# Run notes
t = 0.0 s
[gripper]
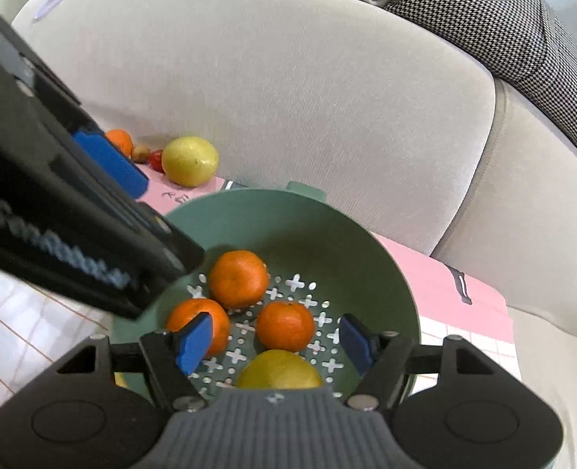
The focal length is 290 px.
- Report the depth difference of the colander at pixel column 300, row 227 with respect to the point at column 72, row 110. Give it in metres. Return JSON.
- {"answer_m": 0.141}
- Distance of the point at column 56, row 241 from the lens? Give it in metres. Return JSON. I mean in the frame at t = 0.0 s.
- {"answer_m": 0.046}
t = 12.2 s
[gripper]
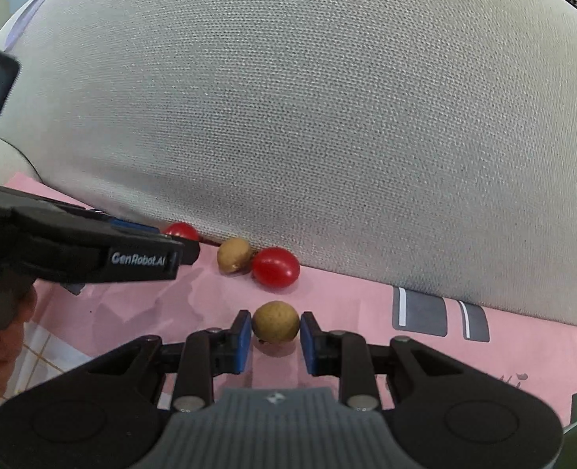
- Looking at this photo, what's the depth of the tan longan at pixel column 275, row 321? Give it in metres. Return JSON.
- {"answer_m": 0.141}
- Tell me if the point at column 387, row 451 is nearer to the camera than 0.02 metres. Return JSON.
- {"answer": false}
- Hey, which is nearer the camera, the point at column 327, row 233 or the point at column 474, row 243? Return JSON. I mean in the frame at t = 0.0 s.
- {"answer": "point at column 327, row 233"}
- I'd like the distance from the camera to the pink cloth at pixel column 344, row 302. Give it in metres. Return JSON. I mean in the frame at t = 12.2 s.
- {"answer_m": 0.211}
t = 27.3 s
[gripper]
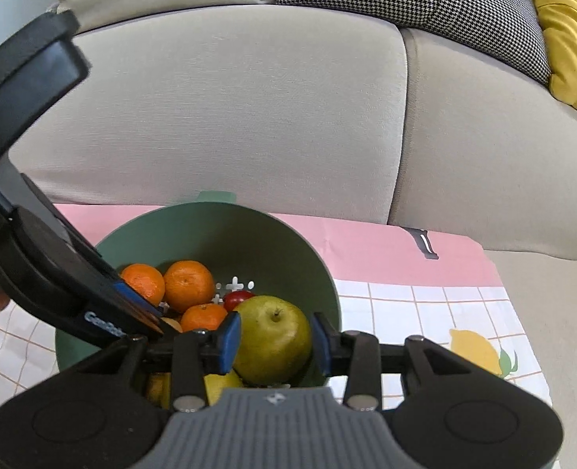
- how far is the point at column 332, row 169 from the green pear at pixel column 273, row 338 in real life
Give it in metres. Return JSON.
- {"answer_m": 0.264}
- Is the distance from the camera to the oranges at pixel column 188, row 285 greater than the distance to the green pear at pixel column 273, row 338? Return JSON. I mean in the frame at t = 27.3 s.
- {"answer": true}
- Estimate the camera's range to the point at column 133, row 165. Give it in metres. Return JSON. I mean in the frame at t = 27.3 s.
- {"answer_m": 0.377}
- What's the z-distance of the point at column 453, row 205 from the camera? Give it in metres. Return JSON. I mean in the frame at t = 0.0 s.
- {"answer_m": 0.350}
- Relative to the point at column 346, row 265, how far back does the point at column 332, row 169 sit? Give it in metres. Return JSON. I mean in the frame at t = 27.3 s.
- {"answer_m": 0.059}
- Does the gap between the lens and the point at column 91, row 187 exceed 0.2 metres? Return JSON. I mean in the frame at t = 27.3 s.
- {"answer": true}
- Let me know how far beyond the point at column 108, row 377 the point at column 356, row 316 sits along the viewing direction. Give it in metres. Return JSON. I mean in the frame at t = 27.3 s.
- {"answer_m": 0.217}
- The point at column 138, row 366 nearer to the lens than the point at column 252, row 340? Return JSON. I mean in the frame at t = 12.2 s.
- {"answer": true}
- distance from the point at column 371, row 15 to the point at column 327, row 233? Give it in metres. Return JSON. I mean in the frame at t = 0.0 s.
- {"answer_m": 0.291}
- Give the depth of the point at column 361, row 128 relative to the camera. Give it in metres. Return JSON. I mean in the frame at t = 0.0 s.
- {"answer_m": 0.329}
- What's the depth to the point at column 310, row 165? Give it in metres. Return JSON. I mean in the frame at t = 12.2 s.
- {"answer_m": 0.194}
